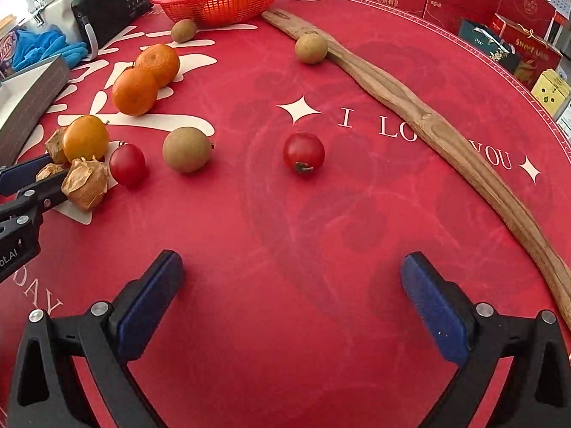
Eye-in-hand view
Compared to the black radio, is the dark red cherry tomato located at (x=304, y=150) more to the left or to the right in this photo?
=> right
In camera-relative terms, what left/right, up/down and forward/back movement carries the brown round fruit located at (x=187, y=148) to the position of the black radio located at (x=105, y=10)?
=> 20.5 centimetres to the left, 21.8 centimetres up, 11.2 centimetres forward
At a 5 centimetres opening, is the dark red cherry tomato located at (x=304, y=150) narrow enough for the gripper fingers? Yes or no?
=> yes
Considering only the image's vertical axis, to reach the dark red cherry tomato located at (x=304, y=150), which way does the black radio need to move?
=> down
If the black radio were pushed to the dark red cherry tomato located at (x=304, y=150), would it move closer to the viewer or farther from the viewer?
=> closer
